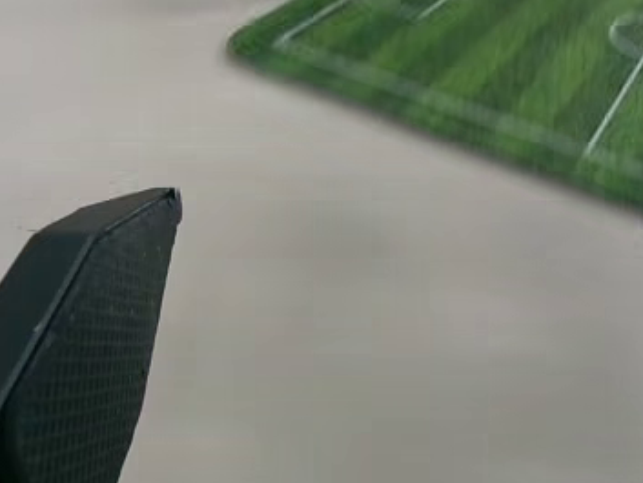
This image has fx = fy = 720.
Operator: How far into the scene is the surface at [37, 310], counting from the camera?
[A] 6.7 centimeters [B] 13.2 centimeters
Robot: [A] 6.7 centimeters
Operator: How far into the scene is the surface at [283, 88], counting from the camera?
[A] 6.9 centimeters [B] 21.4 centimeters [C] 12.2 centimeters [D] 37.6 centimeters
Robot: [B] 21.4 centimeters
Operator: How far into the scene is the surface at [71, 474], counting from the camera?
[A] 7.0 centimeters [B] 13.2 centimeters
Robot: [A] 7.0 centimeters
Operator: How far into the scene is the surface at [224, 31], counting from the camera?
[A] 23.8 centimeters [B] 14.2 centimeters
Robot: [A] 23.8 centimeters
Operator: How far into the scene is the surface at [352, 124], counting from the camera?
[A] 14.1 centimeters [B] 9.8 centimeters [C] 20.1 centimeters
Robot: [C] 20.1 centimeters
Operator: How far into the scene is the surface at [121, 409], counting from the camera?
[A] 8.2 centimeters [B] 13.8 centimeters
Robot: [A] 8.2 centimeters
